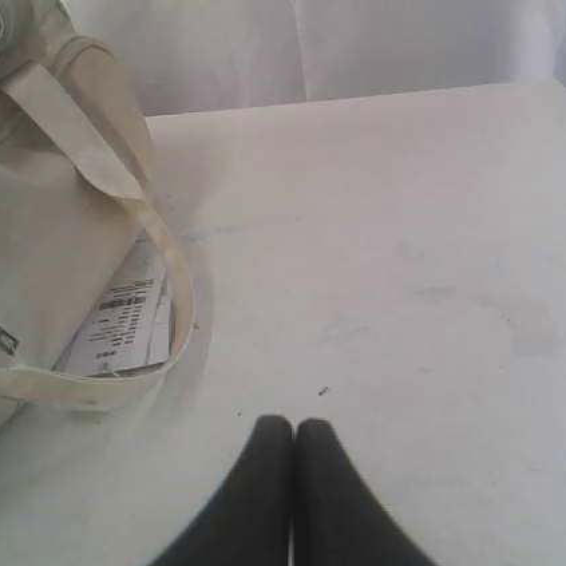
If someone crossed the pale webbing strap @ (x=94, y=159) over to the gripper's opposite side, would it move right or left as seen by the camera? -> right
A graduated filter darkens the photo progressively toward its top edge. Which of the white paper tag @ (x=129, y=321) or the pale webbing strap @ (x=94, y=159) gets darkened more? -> the pale webbing strap
